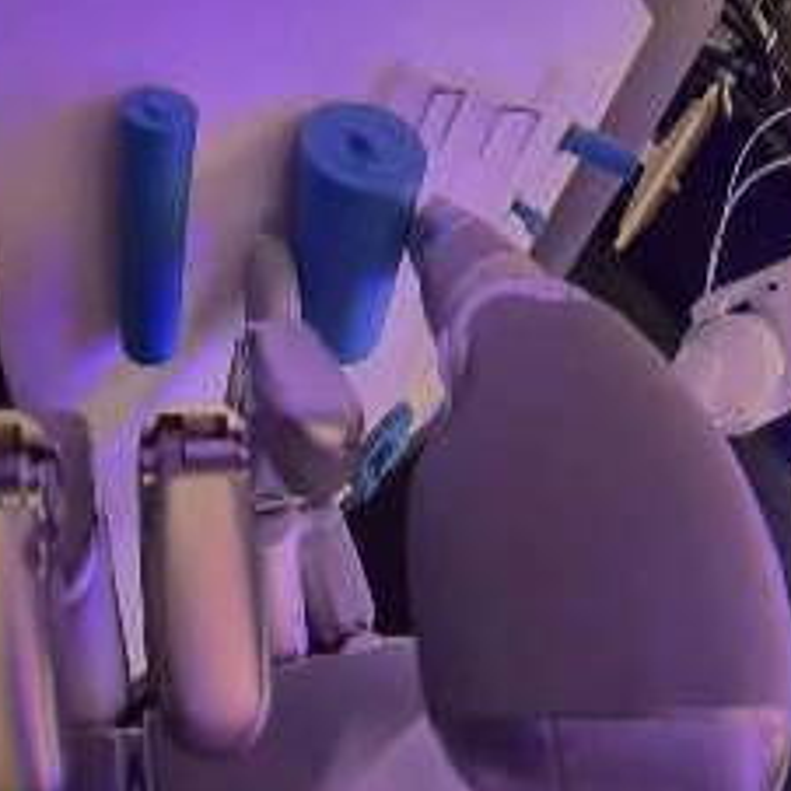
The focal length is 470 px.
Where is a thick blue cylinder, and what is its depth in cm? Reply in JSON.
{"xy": [152, 127], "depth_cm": 7.0}
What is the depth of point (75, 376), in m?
0.106
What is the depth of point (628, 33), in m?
0.254
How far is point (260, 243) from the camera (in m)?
0.125
